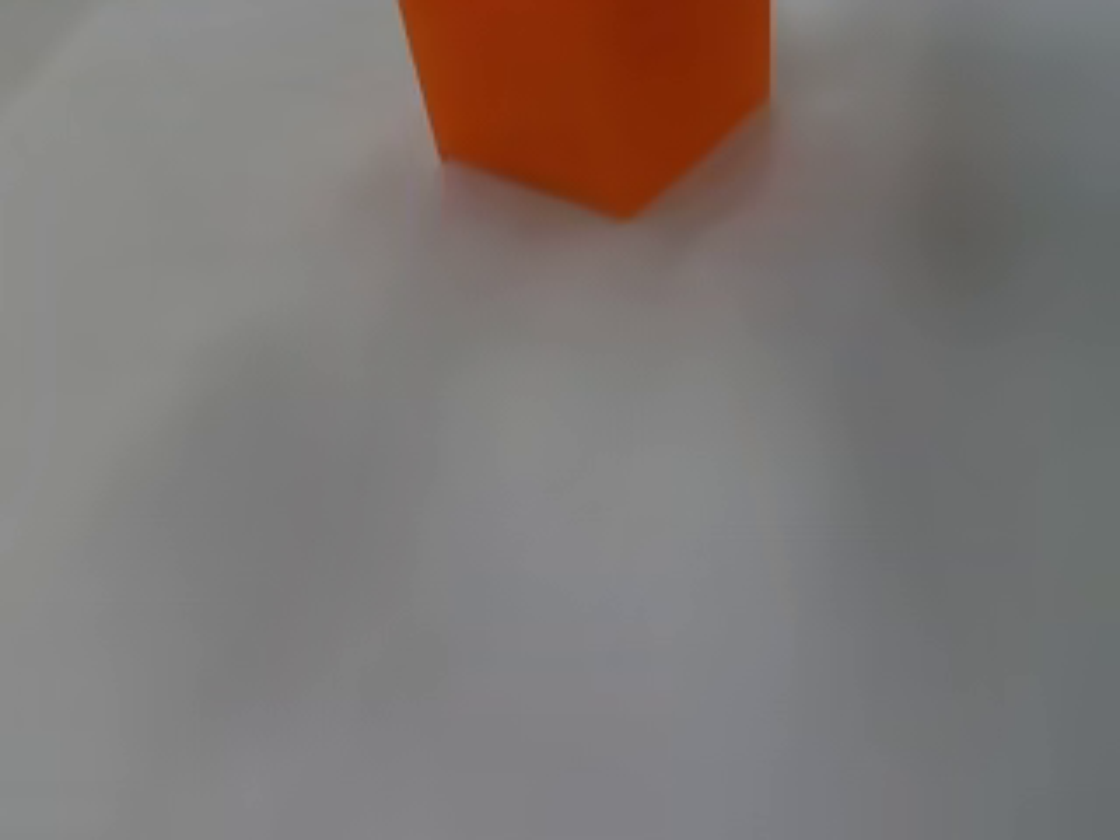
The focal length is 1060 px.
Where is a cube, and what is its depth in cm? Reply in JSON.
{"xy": [589, 99], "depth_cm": 14.9}
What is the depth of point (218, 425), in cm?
14.3
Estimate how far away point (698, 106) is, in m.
0.162
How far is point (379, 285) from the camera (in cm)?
15.9
